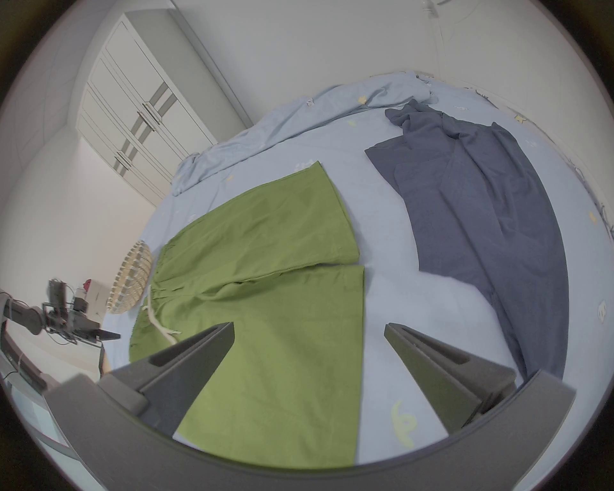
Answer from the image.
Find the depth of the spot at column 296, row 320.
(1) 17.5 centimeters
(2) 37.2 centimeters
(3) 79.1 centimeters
(1)

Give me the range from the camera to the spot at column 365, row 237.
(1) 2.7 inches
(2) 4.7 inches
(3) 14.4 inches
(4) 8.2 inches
(4)

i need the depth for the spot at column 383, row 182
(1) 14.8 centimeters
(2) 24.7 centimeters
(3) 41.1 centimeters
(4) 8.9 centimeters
(2)

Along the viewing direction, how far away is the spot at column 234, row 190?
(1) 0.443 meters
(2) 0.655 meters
(1)

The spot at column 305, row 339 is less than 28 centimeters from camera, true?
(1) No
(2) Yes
(2)

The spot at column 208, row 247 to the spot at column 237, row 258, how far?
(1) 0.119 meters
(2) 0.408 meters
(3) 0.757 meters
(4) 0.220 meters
(1)

